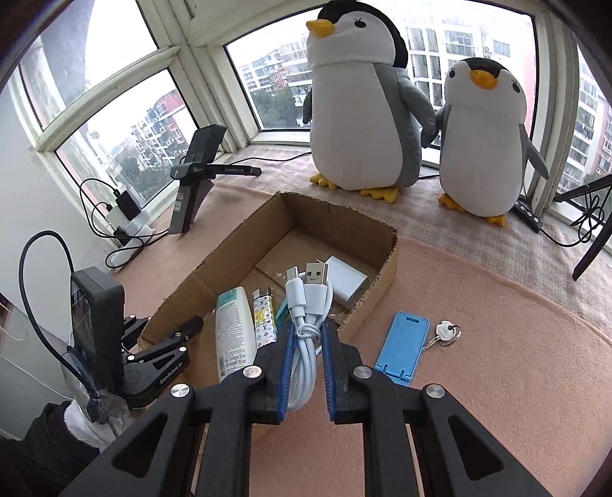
How far does the blue phone stand located at <402, 346> lie from the point of view of this shot? I need it in cm. No need to be exact.
Answer:
roughly 19 centimeters
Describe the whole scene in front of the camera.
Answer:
A black gripper is over an open cardboard box with a few small items in it, on a surface covered by a pinkish cloth beside windows. Two plush penguins stand near the glass, and a blue object and some keys lie to the right of the box. Black devices and cables are on the left, and apartment buildings can be seen outside.
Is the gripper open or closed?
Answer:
The gripper is mostly closed, with its jaws pinched around something between them.
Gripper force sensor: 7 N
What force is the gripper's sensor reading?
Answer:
7 N
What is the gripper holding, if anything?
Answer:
A bundled white cable.
